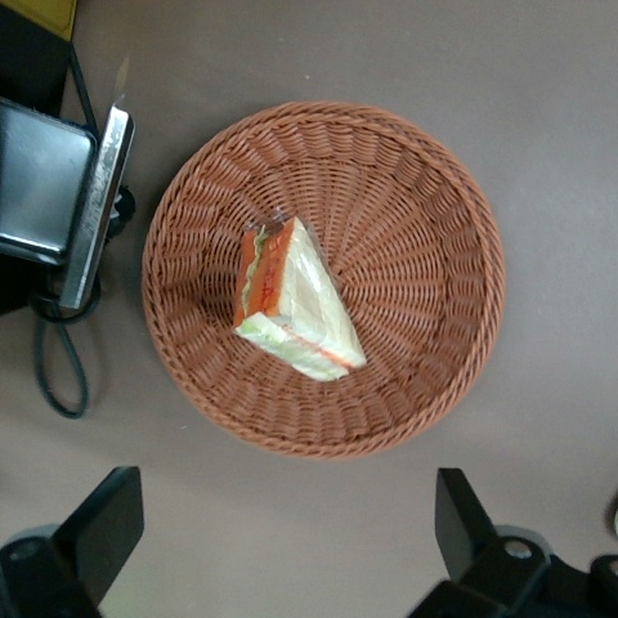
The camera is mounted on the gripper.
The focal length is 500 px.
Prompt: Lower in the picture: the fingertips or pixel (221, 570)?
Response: pixel (221, 570)

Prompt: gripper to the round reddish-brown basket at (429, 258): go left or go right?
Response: right

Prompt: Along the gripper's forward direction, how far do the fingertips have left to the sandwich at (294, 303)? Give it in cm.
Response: 18.4

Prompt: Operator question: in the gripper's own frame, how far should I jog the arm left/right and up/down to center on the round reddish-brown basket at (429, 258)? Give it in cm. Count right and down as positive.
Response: (9.9, -5.6)

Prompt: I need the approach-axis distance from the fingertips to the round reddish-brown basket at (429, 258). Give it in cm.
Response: 28.3

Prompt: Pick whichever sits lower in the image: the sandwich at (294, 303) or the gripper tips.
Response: the gripper tips

